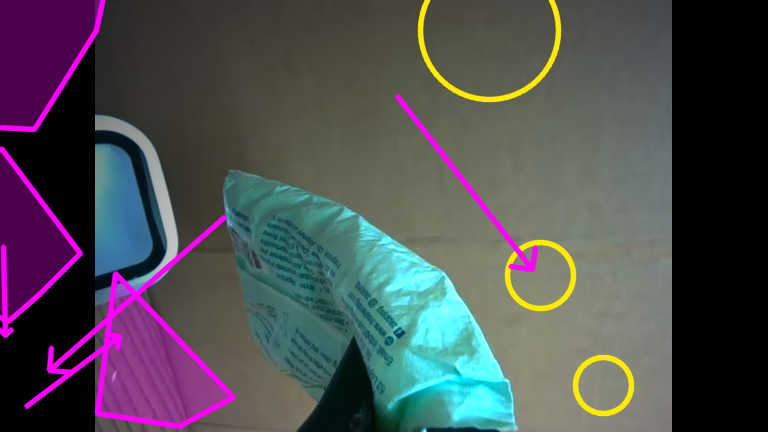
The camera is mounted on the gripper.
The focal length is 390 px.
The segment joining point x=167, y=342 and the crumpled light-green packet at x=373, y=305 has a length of 29.3 cm.
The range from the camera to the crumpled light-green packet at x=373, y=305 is 7.9 cm.
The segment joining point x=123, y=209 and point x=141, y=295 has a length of 12.4 cm.
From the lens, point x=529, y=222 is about 19.5 cm away.
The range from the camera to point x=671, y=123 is 16.2 cm.
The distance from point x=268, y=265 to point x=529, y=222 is 13.7 cm.
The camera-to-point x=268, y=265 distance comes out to 10.7 cm.
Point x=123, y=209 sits 19.7 cm from the camera.
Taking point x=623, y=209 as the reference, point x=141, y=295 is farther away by 11.6 cm.
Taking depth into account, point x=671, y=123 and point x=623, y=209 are 4.3 cm apart.
